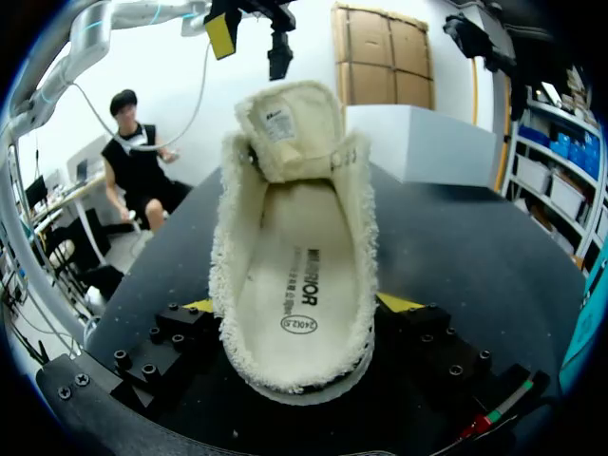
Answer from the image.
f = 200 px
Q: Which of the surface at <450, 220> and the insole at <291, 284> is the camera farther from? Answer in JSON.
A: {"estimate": "surface at <450, 220>"}
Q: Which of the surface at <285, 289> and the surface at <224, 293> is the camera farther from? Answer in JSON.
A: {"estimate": "surface at <285, 289>"}
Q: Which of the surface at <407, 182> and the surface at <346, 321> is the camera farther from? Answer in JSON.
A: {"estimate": "surface at <407, 182>"}
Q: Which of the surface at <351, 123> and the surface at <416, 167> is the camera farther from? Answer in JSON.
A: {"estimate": "surface at <351, 123>"}
